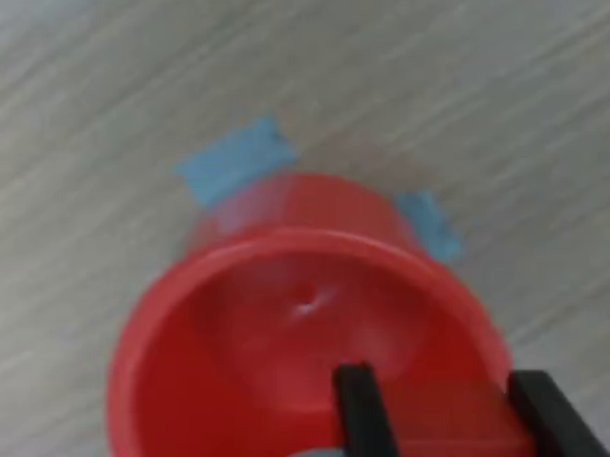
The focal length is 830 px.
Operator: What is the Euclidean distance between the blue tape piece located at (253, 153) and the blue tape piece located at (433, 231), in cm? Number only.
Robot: 6.1
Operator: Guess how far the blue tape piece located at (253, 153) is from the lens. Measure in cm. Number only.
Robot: 25.5
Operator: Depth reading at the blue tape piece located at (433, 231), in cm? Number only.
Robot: 26.0
